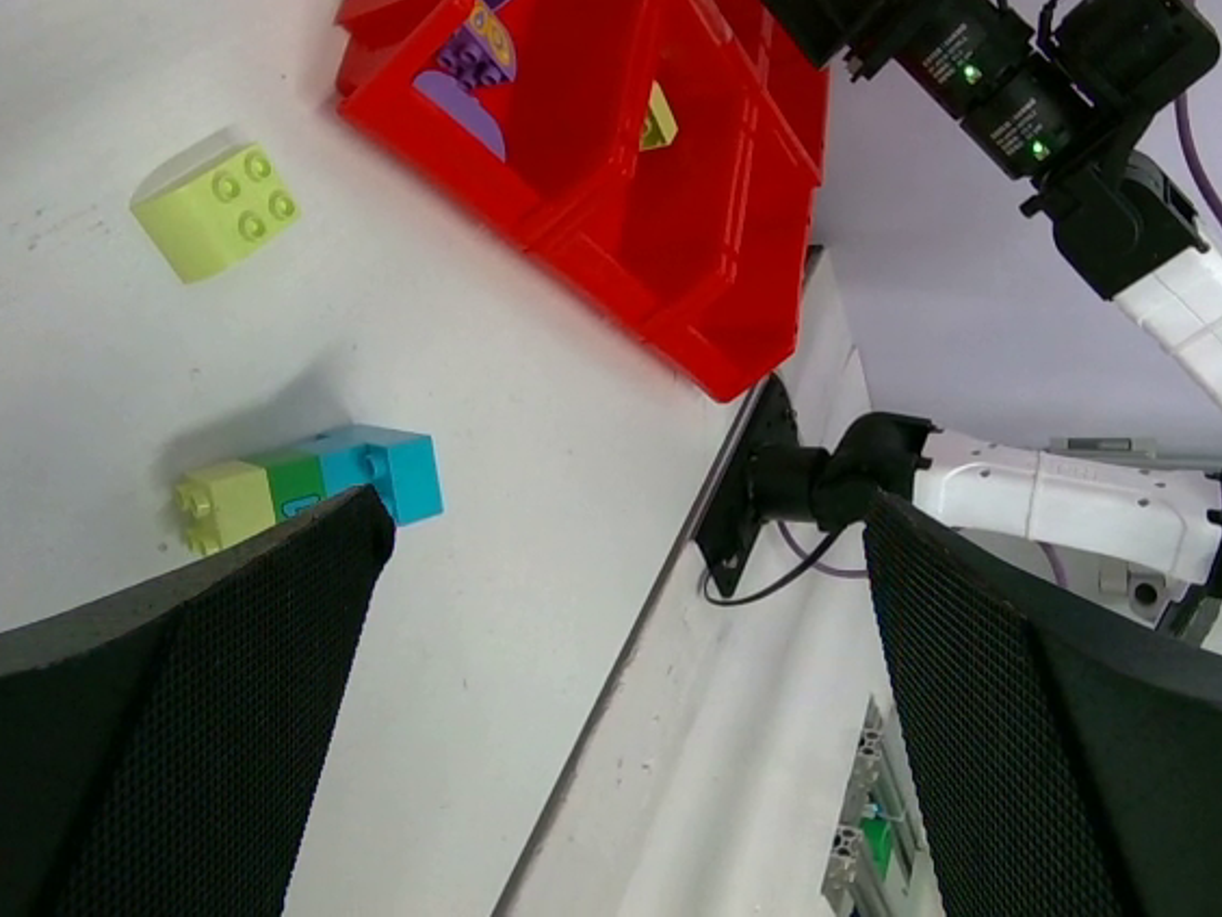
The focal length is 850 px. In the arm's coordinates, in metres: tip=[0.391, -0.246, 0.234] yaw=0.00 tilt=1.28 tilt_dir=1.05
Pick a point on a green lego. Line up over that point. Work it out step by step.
Green lego: at (226, 211)
Spot straight below the gripper: (37, 486)
Offset right in the image ≈ 0.044 m
Offset up in the image ≈ 0.099 m
Image right, in the arm's axes = (cos(yaw), sin(yaw)) = (cos(0.00), sin(0.00)) = (1.000, 0.000)
Image up, in the arm's axes = (-sin(yaw), cos(yaw)) = (0.000, 1.000)
Move = offset right × image right + offset up × image up = 0.044 × (1.000, 0.000) + 0.099 × (0.000, 1.000) = (0.044, 0.099) m
Goal = tip + move = (0.391, -0.246) + (0.044, 0.099) = (0.435, -0.147) m
Distance to move = √(0.044² + 0.099²) = 0.108 m
Lined up already (within 0.02 m)? 0.108 ≥ 0.02, so no
